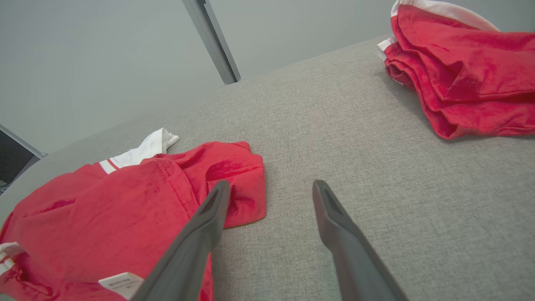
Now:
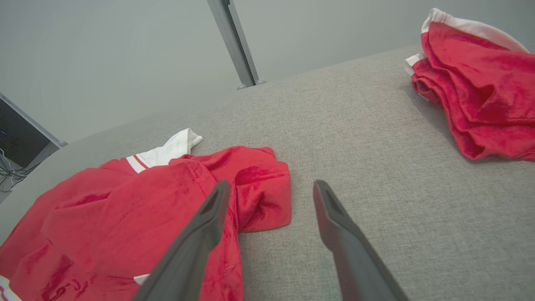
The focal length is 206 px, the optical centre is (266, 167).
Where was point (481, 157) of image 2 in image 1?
[455, 136]
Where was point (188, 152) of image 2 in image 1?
[163, 152]
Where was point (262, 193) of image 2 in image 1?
[234, 187]
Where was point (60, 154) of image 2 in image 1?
[39, 164]
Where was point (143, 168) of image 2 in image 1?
[114, 169]
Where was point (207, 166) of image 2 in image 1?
[179, 164]
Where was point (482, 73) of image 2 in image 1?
[451, 51]
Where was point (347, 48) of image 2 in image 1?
[326, 42]
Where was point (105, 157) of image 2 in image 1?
[81, 164]
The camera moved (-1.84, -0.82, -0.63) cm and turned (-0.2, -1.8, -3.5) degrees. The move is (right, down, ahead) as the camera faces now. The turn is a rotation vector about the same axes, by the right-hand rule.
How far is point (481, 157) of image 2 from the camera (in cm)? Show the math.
Match in image 1: (455, 136)
Lens distortion: too large to triangulate
Estimated depth ≈ 16.0 cm
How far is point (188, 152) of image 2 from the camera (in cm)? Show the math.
Match in image 1: (163, 152)
Lens distortion: small
Without the rotation = (163, 152) rotated by (0.2, 1.8, 3.5) degrees = (172, 146)
Parallax in x = 172 - 188 = -16 px
Pixels from centre = 172 - 266 = -94 px
Depth = (focal length · move right - pixels from centre · move ahead) / parallax = (206 · (-1.84) - (-94) · (-0.63)) / (-16) = (-379.04 - 59.22) / (-16) = -438.26 / (-16) = 27.4 cm
